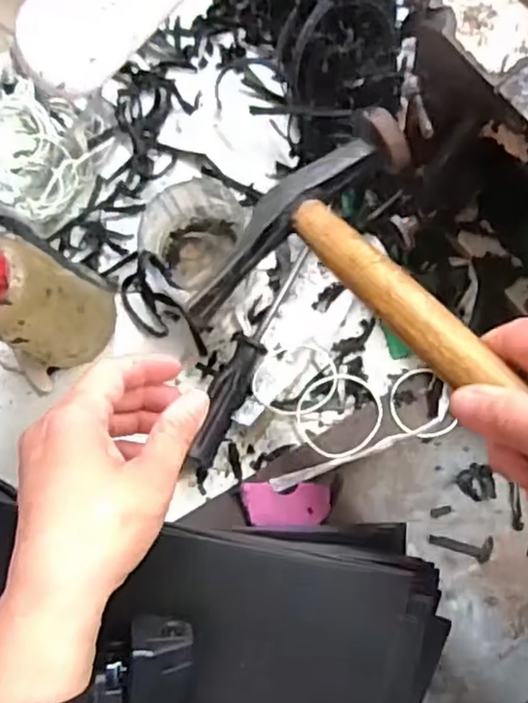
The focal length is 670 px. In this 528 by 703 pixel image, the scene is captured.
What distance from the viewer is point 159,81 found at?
49.4 centimetres

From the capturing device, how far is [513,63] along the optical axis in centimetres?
32.0

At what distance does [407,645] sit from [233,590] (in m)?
0.093

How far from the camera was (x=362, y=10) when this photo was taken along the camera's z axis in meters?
0.458

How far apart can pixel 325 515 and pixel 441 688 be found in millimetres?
126

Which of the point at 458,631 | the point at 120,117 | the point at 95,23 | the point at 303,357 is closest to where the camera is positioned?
the point at 95,23

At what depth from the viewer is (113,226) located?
0.482 meters

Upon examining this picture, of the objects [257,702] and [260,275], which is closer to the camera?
[257,702]

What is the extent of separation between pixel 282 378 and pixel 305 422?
0.032 m

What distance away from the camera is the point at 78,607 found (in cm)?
26.7

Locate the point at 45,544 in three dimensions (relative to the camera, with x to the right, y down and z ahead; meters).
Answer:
(-0.088, 0.079, 0.271)

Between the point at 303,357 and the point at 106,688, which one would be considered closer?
the point at 106,688

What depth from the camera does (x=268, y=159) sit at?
478mm

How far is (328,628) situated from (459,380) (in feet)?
0.492

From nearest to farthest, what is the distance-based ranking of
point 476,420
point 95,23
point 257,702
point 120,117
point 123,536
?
point 95,23, point 476,420, point 123,536, point 257,702, point 120,117

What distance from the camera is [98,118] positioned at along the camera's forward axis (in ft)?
1.581

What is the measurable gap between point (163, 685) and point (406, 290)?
0.212 metres

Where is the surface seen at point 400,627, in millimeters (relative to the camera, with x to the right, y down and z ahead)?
(69, 139, 321)

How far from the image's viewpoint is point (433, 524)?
1.318 ft

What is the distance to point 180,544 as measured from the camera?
331 mm

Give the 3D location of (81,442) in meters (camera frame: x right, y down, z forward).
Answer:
(-0.078, 0.040, 0.290)

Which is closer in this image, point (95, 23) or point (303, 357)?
point (95, 23)

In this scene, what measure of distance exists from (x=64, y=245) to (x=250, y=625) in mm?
286
